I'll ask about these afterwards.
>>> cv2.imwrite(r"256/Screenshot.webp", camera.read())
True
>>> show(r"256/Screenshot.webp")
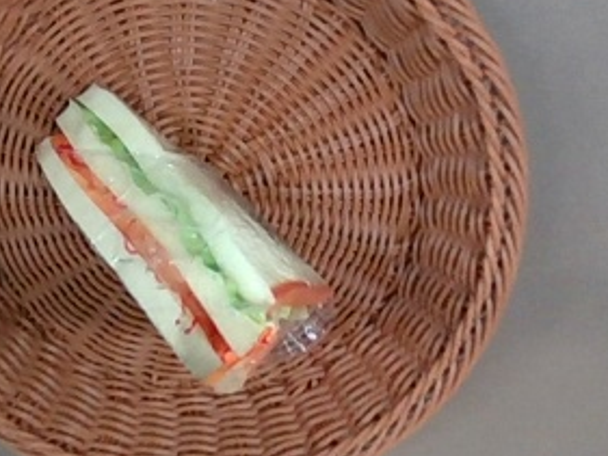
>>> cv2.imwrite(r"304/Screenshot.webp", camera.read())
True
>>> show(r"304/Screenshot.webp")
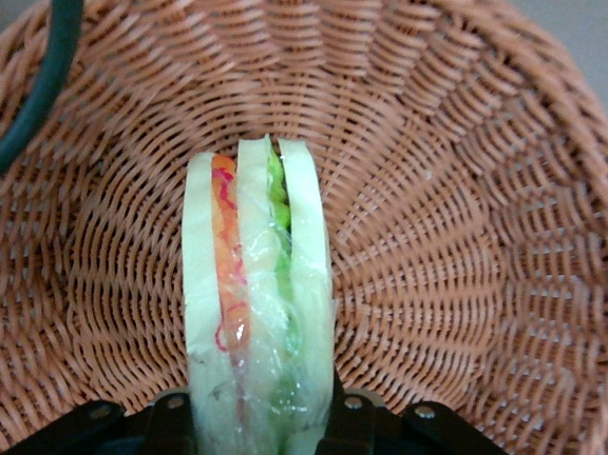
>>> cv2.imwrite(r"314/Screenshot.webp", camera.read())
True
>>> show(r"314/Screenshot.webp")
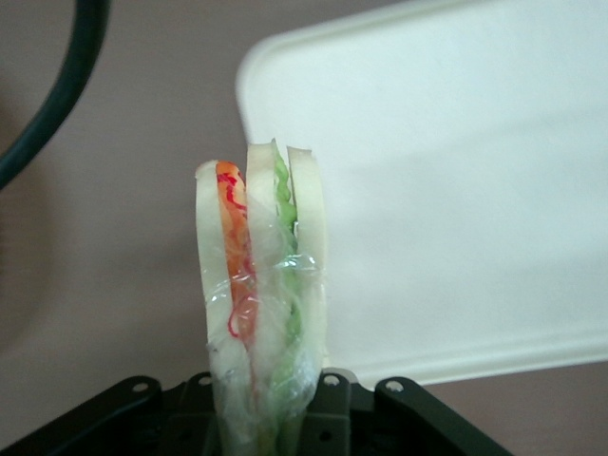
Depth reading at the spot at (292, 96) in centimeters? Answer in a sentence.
The camera is 25cm from the spot at (292, 96).

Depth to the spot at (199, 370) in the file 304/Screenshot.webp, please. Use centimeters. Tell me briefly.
11cm or so.

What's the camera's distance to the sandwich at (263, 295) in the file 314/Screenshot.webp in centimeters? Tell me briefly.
Estimated at 11cm.

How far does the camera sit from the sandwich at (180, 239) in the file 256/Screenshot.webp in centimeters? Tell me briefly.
32cm, roughly.

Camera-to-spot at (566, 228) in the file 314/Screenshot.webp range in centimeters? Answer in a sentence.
The camera is 26cm from the spot at (566, 228) in the file 314/Screenshot.webp.

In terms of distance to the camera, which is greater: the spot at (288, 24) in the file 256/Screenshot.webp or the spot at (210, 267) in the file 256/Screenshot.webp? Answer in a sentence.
The spot at (288, 24) in the file 256/Screenshot.webp is further.

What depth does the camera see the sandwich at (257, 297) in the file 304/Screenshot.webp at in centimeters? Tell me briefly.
Approximately 12cm.

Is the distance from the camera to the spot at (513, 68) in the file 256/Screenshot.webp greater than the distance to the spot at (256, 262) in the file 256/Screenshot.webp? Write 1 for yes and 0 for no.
1

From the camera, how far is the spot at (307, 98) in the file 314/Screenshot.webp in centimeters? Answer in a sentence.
I'd estimate 25cm.

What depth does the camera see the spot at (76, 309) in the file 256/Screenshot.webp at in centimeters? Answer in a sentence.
It's about 41cm away.

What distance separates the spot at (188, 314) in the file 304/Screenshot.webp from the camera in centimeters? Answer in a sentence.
The spot at (188, 314) in the file 304/Screenshot.webp sits about 12cm away.

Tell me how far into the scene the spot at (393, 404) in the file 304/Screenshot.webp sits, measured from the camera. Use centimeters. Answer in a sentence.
The depth is 20cm.

